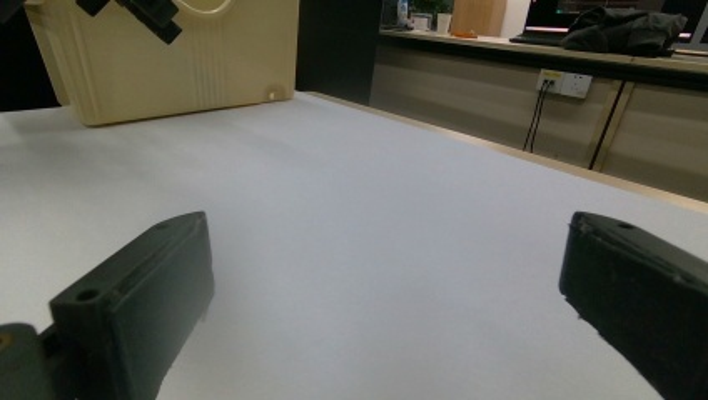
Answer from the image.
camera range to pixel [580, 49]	125.5 cm.
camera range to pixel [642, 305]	7.1 cm.
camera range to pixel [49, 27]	39.5 cm.
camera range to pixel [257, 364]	17.2 cm.
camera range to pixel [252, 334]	18.8 cm.
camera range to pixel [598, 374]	17.6 cm.
